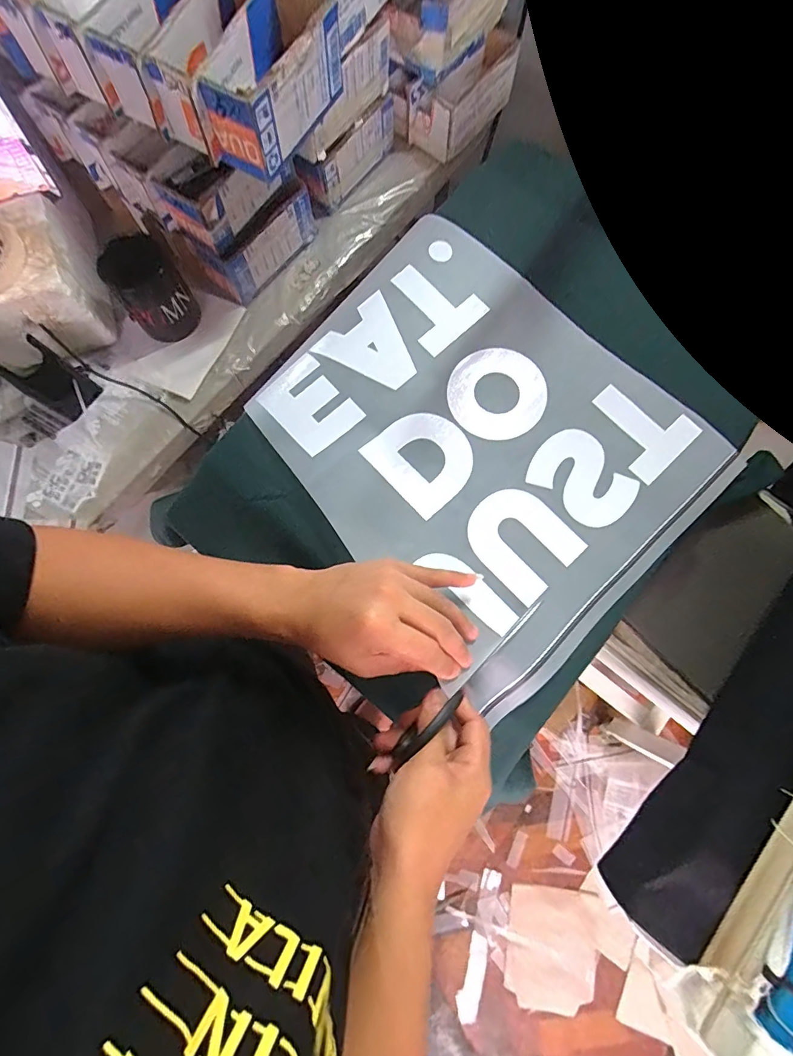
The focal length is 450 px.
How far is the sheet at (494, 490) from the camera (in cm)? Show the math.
Edges: (328, 318), (621, 595)
Actual size ≈ 38.6 cm
Size in the image = √((621 - 328)² + (595 - 318)²) = 403 px
Distance from the camera = focal length · actual size / size in the image = 450 · 38.6 / 403 = 43.1 cm
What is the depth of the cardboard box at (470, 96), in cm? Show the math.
Edges: (408, 142), (519, 41)
Actual size ≈ 21.6 cm
Size in the image = √((519 - 408)² + (142 - 41)²) = 150 px
Distance from the camera = focal length · actual size / size in the image = 450 · 21.6 / 150 = 64.8 cm
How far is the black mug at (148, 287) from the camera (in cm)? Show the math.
Edges: (113, 238), (186, 337)
Actual size ≈ 15.6 cm
Size in the image = √((186 - 113)² + (337 - 238)²) = 123 px
Distance from the camera = focal length · actual size / size in the image = 450 · 15.6 / 123 = 57.1 cm
